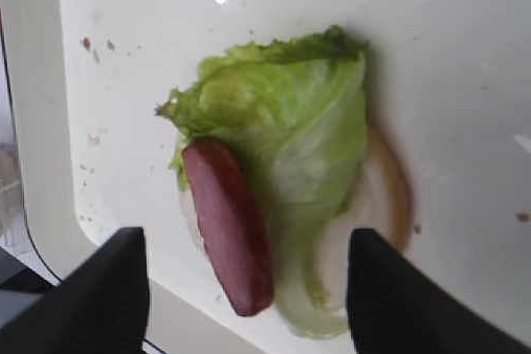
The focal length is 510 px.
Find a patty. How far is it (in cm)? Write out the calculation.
Location: (229, 220)
Edge pixels: (207, 139), (256, 314)
Size in the image = √((256 − 207)² + (314 − 139)²) = 182 px
Physical size ≈ 5.8 cm
Distance from the camera = focal length × physical size ÷ size in the image = 510 × 5.8 ÷ 182 = 16.3 cm
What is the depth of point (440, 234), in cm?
16.8
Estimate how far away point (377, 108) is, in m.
0.162
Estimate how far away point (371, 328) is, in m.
0.101
